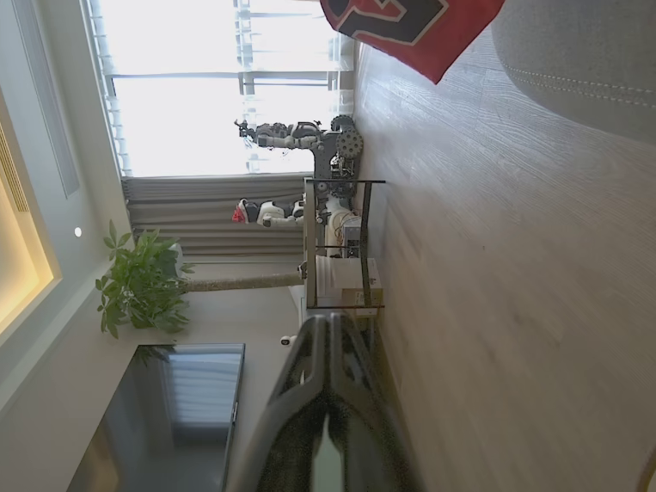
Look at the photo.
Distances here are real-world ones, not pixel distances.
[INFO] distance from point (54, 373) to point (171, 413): 1.07 m
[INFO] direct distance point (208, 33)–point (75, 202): 1.81 m
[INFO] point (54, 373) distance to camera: 3.04 m
